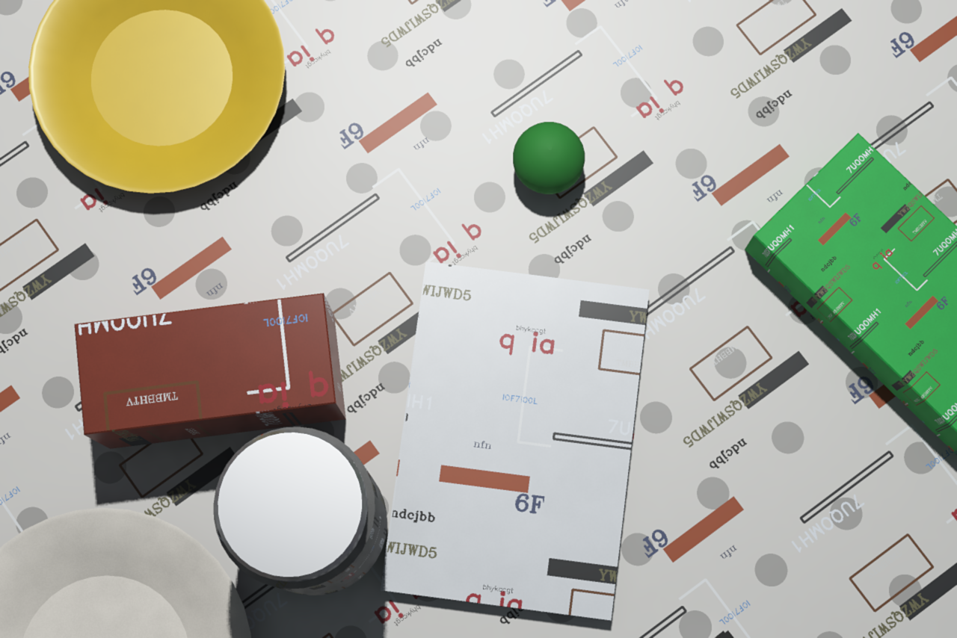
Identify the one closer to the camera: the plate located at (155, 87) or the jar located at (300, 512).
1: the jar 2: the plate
1
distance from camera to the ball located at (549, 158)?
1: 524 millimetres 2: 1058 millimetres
2
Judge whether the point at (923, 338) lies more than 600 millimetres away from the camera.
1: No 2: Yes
2
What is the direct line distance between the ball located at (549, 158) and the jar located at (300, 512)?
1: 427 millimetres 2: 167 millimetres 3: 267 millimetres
3
